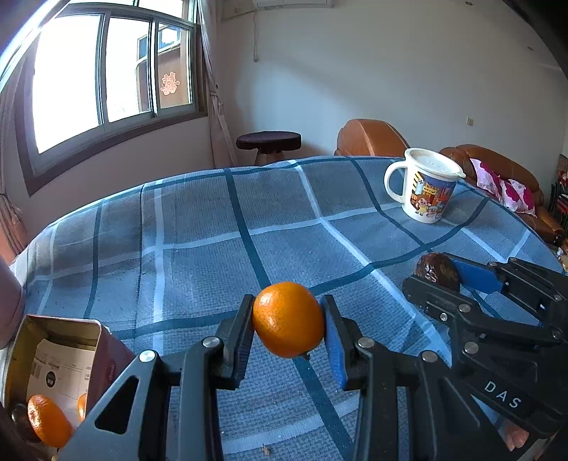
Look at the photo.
### Which horizontal direction in the image must a gripper holding the cartoon mug go to deliver it to the round orange fruit near (288, 324), left or right?
Left

### Would the claim that the cartoon mug is larger than the round orange fruit near (288, 324) be incorrect for the real objects?
No

### Suppose the robot picks up the cartoon mug, then the round orange fruit near (288, 324). Which way does its hand move between the picks, left or right?
Left

### At the same distance, could all of the round orange fruit near (288, 324) be captured in a frame sized to just contain the cartoon mug?
Yes

### Scanning the photo bottom row first and moving up, which gets encountered later, the round orange fruit near (288, 324) or the cartoon mug?
The cartoon mug

### Under the convention that brightness falls off with distance from the lens in a depth image, which object shows up more dimly, the round orange fruit near (288, 324) or the cartoon mug?
The cartoon mug

